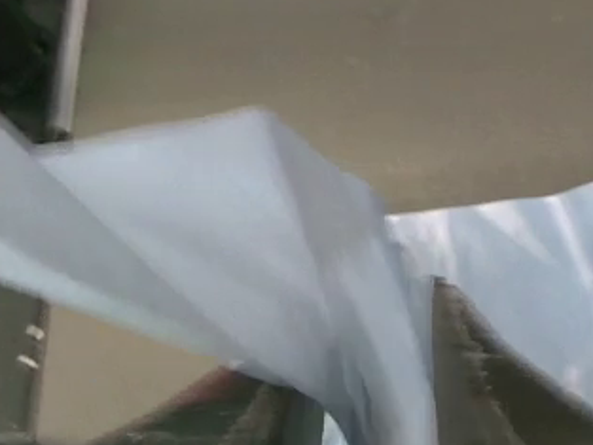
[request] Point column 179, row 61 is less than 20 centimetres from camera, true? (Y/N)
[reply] N
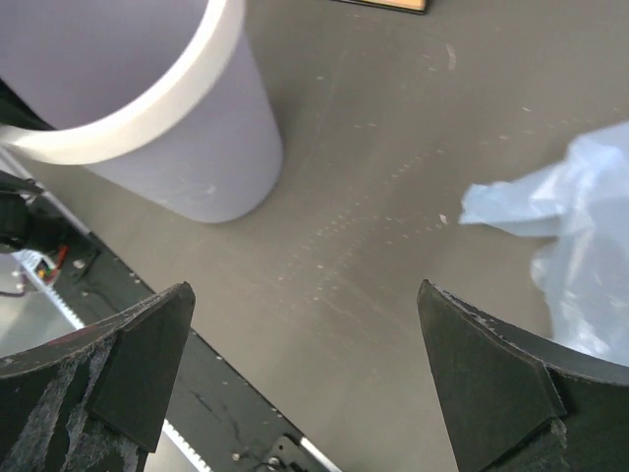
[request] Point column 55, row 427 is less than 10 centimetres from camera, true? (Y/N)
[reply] Y
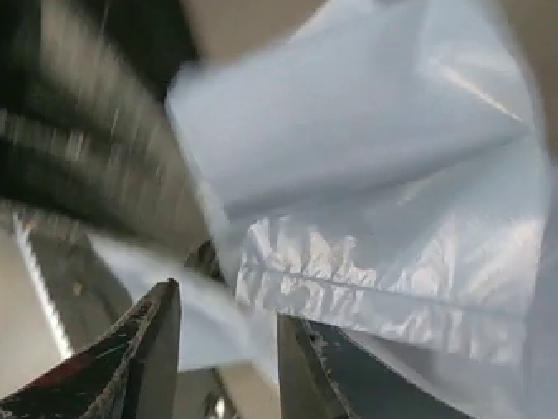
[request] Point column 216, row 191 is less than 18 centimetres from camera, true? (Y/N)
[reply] Y
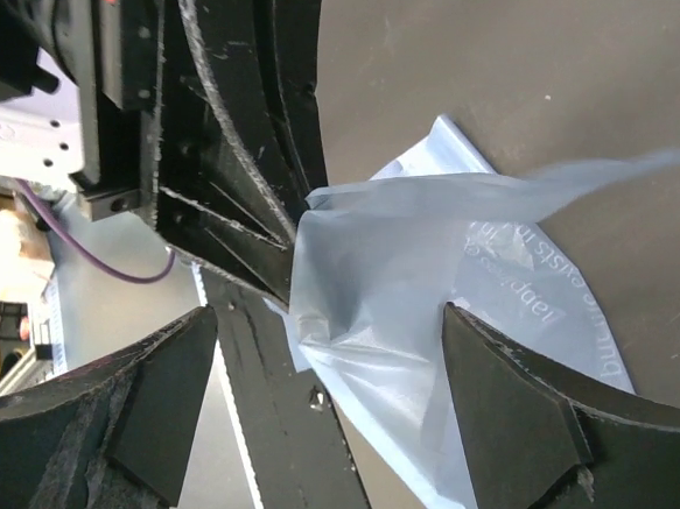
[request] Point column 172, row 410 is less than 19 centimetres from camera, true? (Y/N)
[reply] Y
